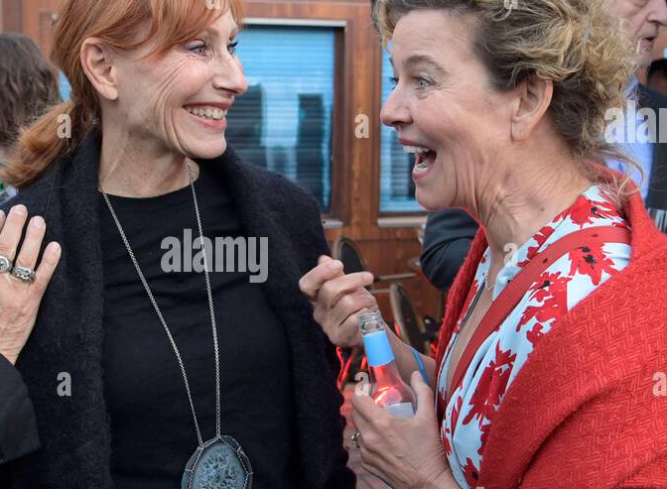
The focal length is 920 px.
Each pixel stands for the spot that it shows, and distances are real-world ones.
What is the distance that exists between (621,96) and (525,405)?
1.89 feet

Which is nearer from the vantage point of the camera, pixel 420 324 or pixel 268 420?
pixel 268 420

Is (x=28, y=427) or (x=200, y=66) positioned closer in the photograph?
(x=28, y=427)

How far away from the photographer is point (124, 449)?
1605mm

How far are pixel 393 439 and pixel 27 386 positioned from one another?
61 centimetres

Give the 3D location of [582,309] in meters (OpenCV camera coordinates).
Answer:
(0.35, 0.09, 1.36)

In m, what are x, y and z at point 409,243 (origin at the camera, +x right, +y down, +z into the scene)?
(0.65, 0.00, 8.25)

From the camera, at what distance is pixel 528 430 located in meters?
1.34

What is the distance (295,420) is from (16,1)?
6103 millimetres

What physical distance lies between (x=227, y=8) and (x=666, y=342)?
930 mm

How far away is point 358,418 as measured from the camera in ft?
4.99

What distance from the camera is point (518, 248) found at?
1.54 metres

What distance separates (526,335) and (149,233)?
720mm

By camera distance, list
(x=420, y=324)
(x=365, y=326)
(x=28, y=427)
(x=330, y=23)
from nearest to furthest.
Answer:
(x=28, y=427) → (x=365, y=326) → (x=420, y=324) → (x=330, y=23)

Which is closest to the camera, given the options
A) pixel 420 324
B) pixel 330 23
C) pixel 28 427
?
pixel 28 427

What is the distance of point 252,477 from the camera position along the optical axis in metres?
1.67

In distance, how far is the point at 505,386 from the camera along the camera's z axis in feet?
4.67

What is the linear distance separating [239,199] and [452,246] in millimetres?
867

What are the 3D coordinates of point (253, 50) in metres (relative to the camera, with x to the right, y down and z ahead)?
(-0.67, -1.60, 7.71)

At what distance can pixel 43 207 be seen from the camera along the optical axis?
162cm

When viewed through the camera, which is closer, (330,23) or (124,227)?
(124,227)

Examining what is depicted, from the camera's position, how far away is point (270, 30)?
25.3ft

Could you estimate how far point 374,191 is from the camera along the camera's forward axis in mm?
8152
